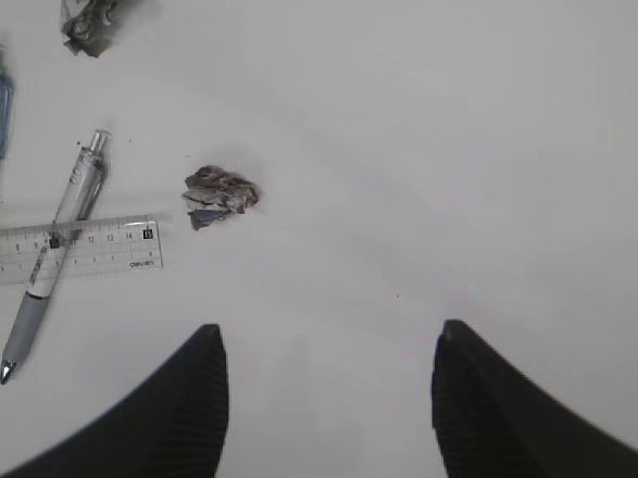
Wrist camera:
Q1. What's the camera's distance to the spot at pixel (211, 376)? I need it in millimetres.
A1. That's 105 mm.

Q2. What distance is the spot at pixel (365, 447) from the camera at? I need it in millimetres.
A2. It's about 303 mm away.

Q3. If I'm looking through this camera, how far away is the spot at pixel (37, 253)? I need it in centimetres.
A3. Looks like 29.1 cm.

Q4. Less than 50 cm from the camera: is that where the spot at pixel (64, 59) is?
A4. Yes

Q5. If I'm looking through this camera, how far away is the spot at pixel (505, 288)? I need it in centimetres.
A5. The depth is 28.7 cm.

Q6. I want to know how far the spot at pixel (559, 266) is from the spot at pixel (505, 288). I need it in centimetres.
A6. It's about 3.0 cm.

